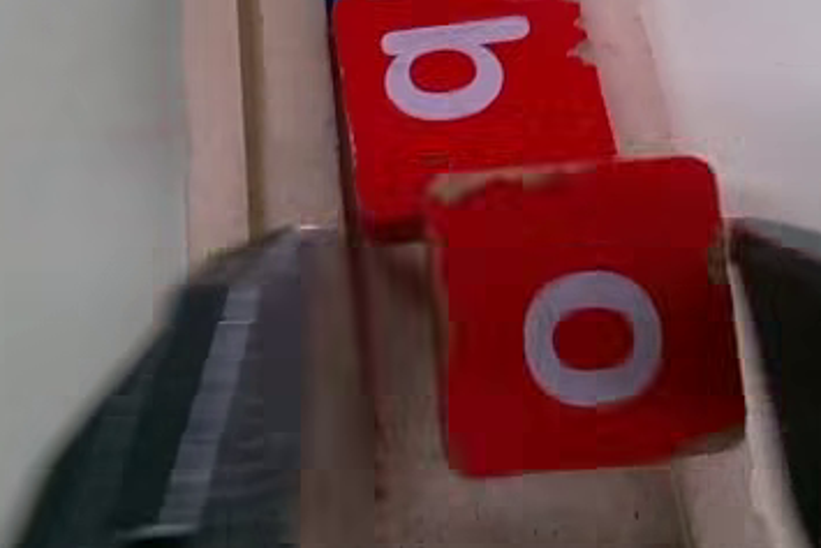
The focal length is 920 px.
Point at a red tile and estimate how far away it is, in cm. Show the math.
Position in the image: (583, 297)
Endpoints: (566, 168), (598, 465)
Span in the image = sqrt((598 - 566)^2 + (465 - 168)^2) = 299 px
Real span: about 3.1 cm
Depth = focal length * real span / span in the image = 920 * 3.1 / 299 = 9.5 cm
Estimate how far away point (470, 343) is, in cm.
9.3
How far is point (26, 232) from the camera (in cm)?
10.8
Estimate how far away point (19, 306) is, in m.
0.105
